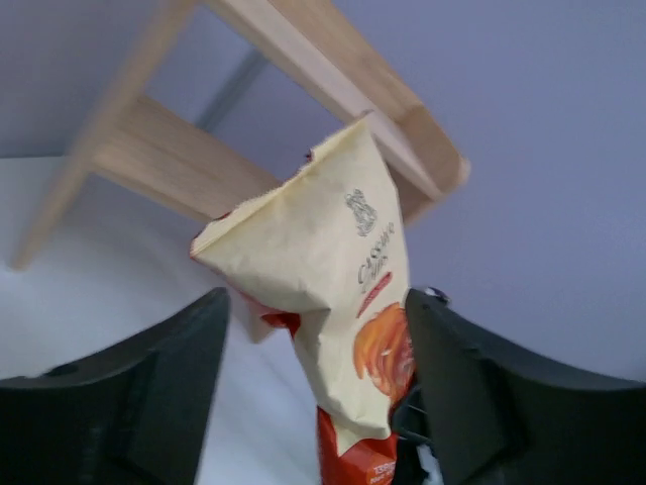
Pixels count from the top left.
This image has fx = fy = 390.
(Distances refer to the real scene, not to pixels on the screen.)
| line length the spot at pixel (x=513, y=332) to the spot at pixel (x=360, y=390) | 71.6 cm. |
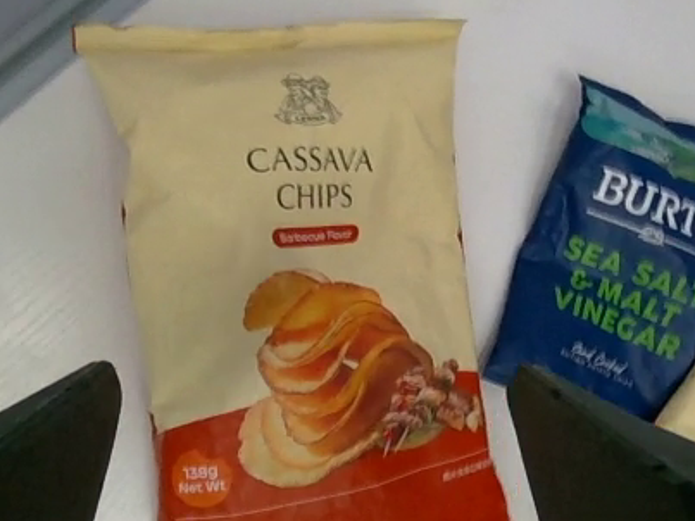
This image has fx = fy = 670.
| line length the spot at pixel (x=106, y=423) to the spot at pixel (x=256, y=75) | 21.4 cm. |
